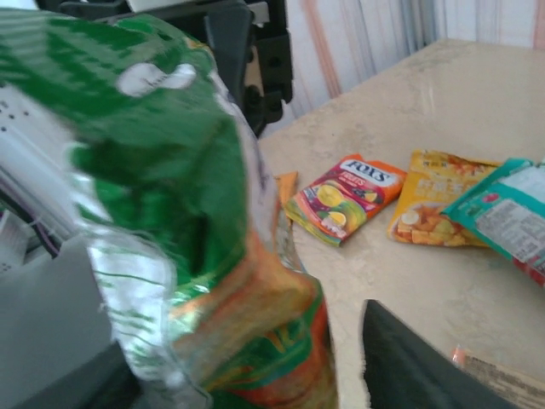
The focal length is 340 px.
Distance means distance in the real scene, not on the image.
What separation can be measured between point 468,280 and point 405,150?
259mm

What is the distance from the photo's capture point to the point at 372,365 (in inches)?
3.21

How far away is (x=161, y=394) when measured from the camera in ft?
0.222

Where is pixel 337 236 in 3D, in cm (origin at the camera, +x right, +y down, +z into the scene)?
(8.9, 4.5, 44.7)

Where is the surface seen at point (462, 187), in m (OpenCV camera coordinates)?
(0.242, -0.018, 0.420)

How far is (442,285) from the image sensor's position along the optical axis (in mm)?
359

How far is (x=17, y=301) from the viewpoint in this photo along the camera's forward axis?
69.5 centimetres

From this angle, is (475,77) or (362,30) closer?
(475,77)

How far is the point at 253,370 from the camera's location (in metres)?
0.079

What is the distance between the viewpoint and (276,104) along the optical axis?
18.6 cm

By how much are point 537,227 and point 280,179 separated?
0.367 meters

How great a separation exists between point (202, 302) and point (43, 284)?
806mm

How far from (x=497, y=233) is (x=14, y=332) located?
783 millimetres

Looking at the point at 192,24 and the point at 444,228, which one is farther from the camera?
the point at 444,228

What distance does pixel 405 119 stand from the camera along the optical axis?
0.614 metres

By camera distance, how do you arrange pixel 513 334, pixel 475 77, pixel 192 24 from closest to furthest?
pixel 192 24 → pixel 513 334 → pixel 475 77

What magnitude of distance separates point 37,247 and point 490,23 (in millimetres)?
1157

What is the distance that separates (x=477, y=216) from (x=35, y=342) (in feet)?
2.285

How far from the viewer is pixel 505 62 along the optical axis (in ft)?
2.038

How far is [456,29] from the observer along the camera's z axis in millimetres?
759

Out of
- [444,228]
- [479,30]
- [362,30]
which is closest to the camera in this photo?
[444,228]

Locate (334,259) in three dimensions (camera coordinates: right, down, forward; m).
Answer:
(0.084, 0.075, 0.443)

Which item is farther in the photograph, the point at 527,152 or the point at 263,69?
the point at 527,152
